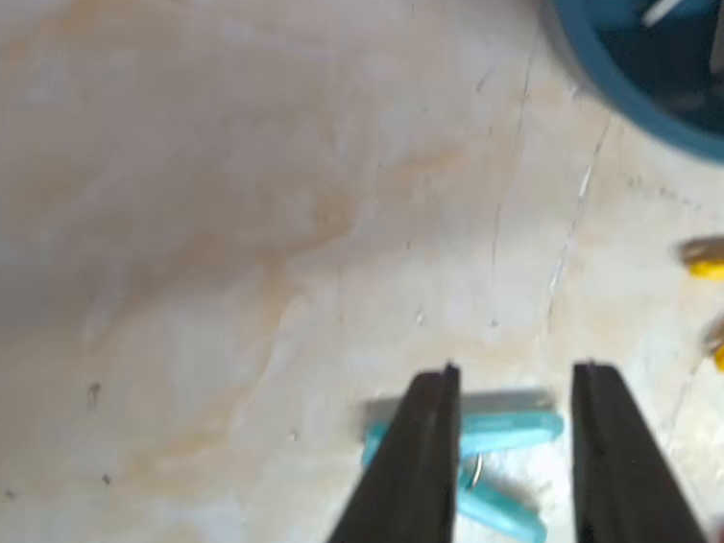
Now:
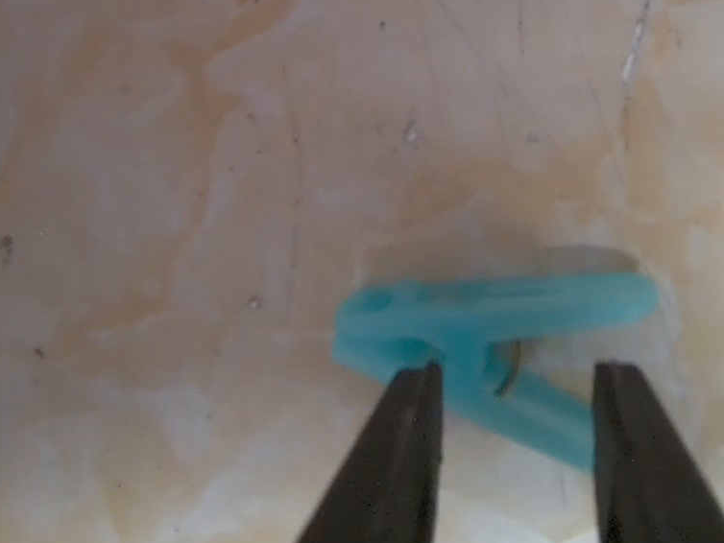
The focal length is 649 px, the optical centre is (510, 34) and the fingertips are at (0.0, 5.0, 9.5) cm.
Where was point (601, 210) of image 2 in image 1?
[531, 371]
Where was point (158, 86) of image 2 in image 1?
[244, 276]
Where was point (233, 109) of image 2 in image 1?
[298, 294]
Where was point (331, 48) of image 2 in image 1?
[373, 257]
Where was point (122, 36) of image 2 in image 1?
[222, 239]
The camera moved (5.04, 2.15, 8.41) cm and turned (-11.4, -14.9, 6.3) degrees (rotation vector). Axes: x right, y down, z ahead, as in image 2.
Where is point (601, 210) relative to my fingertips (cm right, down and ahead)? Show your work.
Match in image 1: (531, 371)
Lens distortion: small
Corrected for the turn = (531, 371) rotated by (11.4, 14.9, -6.3) degrees = (727, 219)
Parallax in x = 727 - 601 = 126 px
Pixels from centre = 727 - 510 = 217 px
Depth = (focal length * move right - pixels from centre * move ahead) / parallax = (649 * 5.04 - 217 * 8.41) / 126 = (3270.96 - 1824.97) / 126 = 1445.99 / 126 = 11.5 cm
Right of the camera: about 1.6 cm
Down from the camera: about 2.9 cm
From the fingertips = (right, down, depth) - fingertips = (1.6, 2.9, 11.5) - (0.0, 5.0, 9.5) = (1.6, -2.1, 2.0) cm
If I closed now, would that point be between the fingertips? no
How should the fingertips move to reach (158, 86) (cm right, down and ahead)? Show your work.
Match in image 1: (244, 276)
Lens distortion: small
Corrected for the turn = (244, 276) rotated by (11.4, 14.9, -6.3) degrees = (452, 143)
Parallax in x = 452 - 158 = 294 px
Pixels from centre = 452 - 510 = -58 px
Depth = (focal length * move right - pixels from centre * move ahead) / parallax = (649 * 5.04 - (-58) * 8.41) / 294 = (3270.96 - (-487.78)) / 294 = 3758.74 / 294 = 12.8 cm
Right of the camera = (x - centre x) * depth / focal length = (158 - 510) * 12.8 / 649 = -6.9 cm
Down from the camera = (y - centre y) * depth / focal length = (86 - 34) * 12.8 / 649 = 1.0 cm
From the fingertips = (right, down, depth) - fingertips = (-6.9, 1.0, 12.8) - (0.0, 5.0, 9.5) = (-6.9, -4.0, 3.3) cm
If I closed now, would that point be between the fingertips? no
